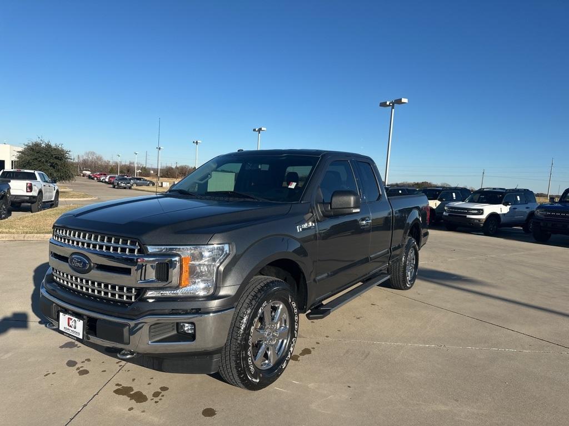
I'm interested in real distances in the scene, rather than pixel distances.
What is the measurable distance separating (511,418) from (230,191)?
2.96 m

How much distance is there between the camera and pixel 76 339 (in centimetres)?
290

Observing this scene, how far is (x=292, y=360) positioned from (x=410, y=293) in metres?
3.06

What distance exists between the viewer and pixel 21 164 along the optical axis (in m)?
26.0

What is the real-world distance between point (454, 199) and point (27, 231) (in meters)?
16.7

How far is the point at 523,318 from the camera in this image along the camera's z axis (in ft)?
16.6

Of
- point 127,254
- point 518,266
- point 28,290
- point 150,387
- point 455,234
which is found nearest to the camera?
point 127,254

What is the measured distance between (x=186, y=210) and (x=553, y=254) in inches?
433

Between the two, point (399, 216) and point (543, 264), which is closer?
point (399, 216)

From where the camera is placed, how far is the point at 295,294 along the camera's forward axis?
3613mm

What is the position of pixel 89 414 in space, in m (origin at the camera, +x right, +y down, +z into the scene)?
(-1.34, 1.39, 2.75)

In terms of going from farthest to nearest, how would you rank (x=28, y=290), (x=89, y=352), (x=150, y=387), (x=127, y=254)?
(x=28, y=290), (x=89, y=352), (x=150, y=387), (x=127, y=254)

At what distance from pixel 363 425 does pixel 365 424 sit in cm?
2

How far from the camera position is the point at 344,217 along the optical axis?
411 centimetres

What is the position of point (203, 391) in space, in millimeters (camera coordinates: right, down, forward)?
(-630, 1387, 3086)

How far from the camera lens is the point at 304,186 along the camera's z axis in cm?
380

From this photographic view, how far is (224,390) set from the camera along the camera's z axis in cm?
311

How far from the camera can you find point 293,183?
388 centimetres

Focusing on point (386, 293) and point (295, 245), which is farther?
point (386, 293)

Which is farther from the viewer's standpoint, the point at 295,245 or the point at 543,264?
the point at 543,264

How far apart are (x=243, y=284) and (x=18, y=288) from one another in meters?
4.24

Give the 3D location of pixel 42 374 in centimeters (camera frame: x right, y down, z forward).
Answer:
(-198, 133, 327)

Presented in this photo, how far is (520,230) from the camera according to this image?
18828mm
